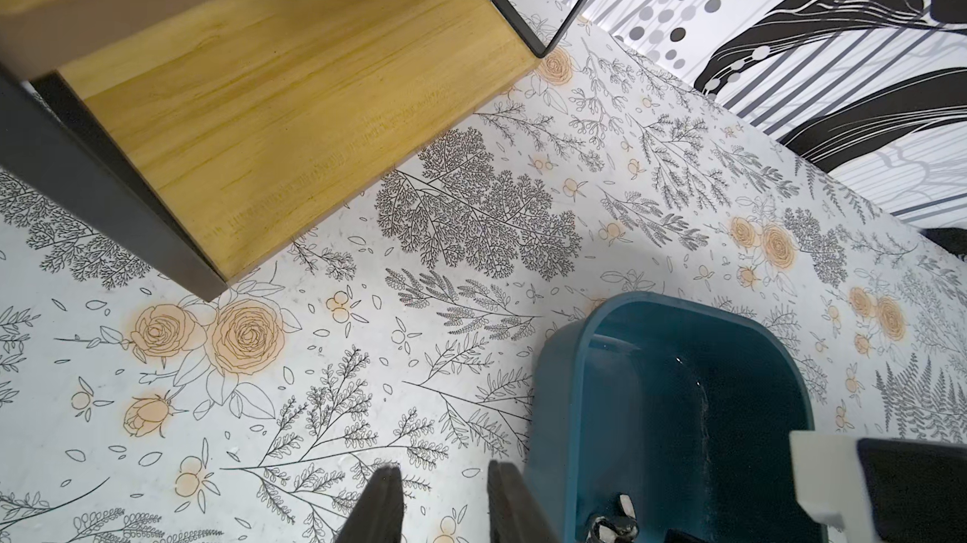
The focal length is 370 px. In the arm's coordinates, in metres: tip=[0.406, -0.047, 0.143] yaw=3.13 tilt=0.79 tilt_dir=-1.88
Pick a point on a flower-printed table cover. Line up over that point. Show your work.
Flower-printed table cover: pixel (145, 440)
Where the gripper would land: (373, 424)
Error right in the picture ≈ -0.111 m
Error up in the picture ≈ -0.004 m
Picture right, in the arm's axes = (cos(yaw), sin(yaw)) = (cos(3.13), sin(3.13)) = (-1.000, 0.012)
Picture up, in the arm's axes = (-sin(yaw), cos(yaw)) = (-0.012, -1.000)
Move = error right * picture right + error up * picture up = -0.111 * (-1.000, 0.012) + (-0.004) * (-0.012, -1.000) = (0.111, 0.003) m
Goal = tip + move = (0.406, -0.047) + (0.111, 0.003) = (0.517, -0.044) m
Distance to move = sqrt(0.111^2 + 0.003^2) = 0.111 m
Already lined up (within 0.02 m)? 0.111 >= 0.02, so no
